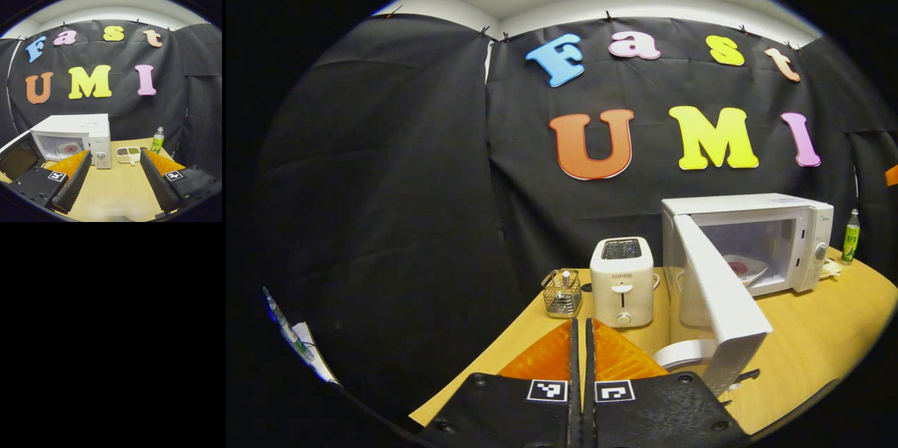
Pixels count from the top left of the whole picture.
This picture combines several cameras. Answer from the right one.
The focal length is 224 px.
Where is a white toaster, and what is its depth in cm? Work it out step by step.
Pixel: (622, 282)
Edge pixels: (591, 285), (653, 280)
Apparent span = √((653 − 591)² + (285 − 280)²) = 62 px
True span ≈ 10.8 cm
Depth = focal length × true span / apparent span = 224 × 10.8 / 62 = 39.0 cm
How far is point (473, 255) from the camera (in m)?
0.675
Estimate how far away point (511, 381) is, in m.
0.062
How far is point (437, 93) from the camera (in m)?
0.508
